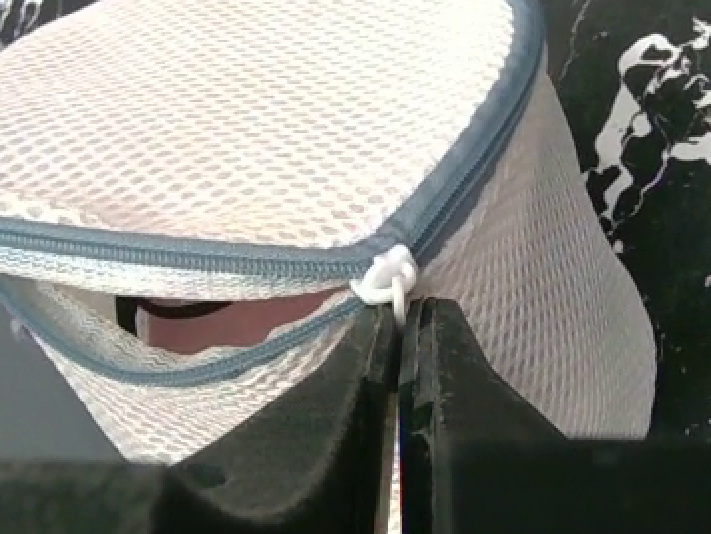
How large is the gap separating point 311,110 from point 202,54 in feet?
0.128

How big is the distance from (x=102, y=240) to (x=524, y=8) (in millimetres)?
99

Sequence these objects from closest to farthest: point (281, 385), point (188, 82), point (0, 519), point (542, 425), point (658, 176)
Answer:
point (0, 519) < point (542, 425) < point (281, 385) < point (188, 82) < point (658, 176)

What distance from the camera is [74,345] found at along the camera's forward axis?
0.173m

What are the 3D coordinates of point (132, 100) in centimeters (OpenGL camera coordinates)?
(-4.7, 3.6, -19.0)

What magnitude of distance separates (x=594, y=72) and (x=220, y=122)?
171 millimetres

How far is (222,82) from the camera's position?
0.186 metres

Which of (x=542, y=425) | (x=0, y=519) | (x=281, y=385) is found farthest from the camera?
(x=281, y=385)

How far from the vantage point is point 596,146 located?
301 mm

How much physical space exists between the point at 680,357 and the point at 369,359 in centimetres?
20.6

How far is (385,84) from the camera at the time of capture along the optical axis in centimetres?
17.2

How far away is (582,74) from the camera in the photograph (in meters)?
0.302

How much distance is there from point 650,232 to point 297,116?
0.537ft

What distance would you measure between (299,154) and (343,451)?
9.1 centimetres

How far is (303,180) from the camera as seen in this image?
15.8 centimetres

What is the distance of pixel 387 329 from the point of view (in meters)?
0.124

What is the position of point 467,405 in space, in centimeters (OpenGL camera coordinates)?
(1.2, -1.5, -9.3)

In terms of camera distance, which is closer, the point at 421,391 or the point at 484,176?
the point at 421,391

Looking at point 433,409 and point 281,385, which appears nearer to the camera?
point 433,409

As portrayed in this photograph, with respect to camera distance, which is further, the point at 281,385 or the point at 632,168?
the point at 632,168

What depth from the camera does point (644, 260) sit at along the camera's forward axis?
0.954ft

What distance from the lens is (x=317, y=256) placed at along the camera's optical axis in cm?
14.2

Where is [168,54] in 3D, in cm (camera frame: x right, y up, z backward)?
(-4.2, 4.8, -19.9)
